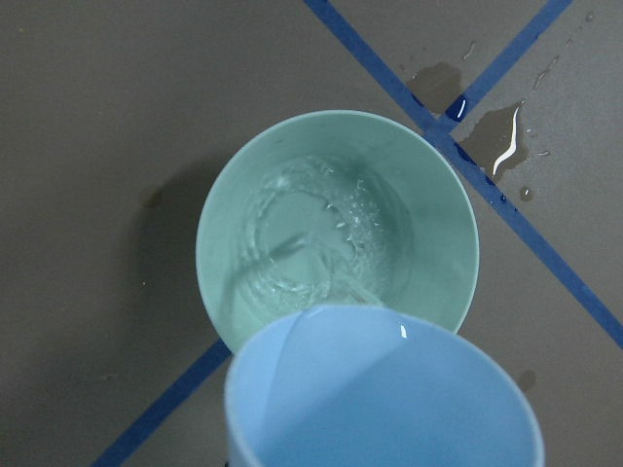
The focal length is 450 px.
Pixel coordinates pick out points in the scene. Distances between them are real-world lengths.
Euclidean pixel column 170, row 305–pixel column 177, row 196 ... 2.1 inches
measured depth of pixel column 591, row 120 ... 10.1 inches
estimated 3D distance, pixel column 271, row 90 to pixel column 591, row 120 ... 7.2 inches
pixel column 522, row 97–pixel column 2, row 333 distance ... 11.4 inches
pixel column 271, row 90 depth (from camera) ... 8.9 inches
